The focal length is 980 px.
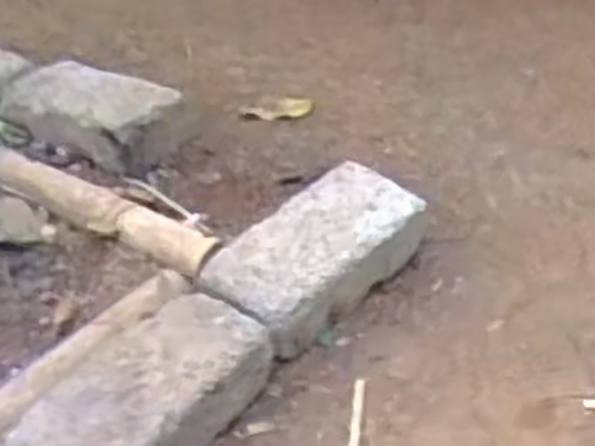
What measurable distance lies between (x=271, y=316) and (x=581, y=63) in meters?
0.64

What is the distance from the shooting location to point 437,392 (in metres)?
0.84

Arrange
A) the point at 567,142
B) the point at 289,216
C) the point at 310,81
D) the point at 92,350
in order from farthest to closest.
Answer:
the point at 310,81 → the point at 567,142 → the point at 289,216 → the point at 92,350

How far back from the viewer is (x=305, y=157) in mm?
1135

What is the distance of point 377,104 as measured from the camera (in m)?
1.17

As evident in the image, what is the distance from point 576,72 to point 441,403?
59.4 cm

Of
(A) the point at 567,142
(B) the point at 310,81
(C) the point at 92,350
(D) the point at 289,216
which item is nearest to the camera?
(C) the point at 92,350

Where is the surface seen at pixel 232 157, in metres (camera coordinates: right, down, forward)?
(-0.071, -0.075, 1.140)

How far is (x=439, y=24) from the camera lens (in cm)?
136.3

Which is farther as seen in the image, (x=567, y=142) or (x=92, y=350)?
(x=567, y=142)

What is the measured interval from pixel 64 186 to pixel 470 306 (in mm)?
444

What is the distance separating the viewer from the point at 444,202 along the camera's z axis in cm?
107.5

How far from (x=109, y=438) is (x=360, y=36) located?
77.9 cm

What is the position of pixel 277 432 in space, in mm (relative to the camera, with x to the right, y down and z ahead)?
(-15, 175, 822)

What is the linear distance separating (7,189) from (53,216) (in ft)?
0.22

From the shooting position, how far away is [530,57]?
126.7cm

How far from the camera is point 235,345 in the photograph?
32.10 inches

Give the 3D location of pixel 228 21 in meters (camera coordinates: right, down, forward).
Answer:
(-0.097, -0.297, 1.461)

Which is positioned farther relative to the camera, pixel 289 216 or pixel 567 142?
pixel 567 142

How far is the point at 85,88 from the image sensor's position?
1157 millimetres

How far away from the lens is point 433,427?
0.81 meters

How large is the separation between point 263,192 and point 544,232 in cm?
32.1
